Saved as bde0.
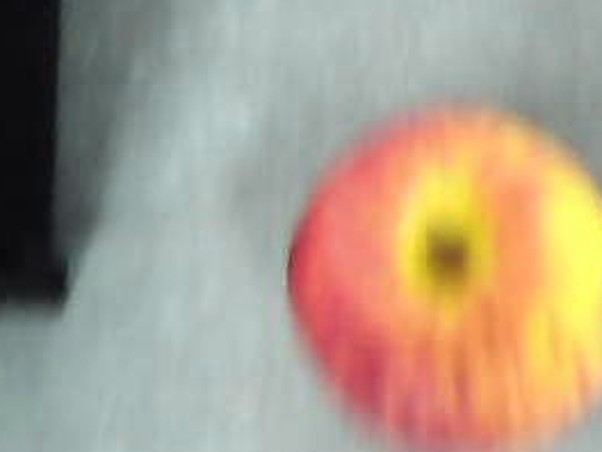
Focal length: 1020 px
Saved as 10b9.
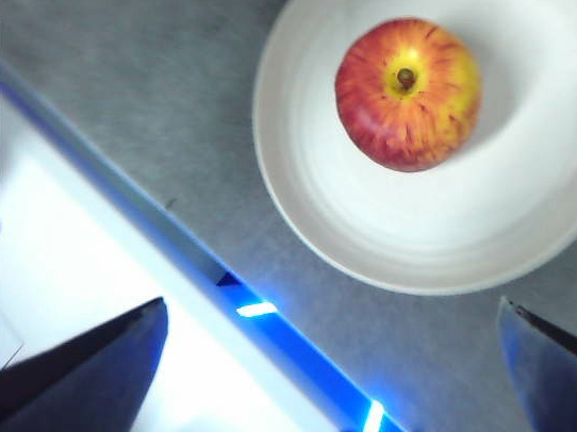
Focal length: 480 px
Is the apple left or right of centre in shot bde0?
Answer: right
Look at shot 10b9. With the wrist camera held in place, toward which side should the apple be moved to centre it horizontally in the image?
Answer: left
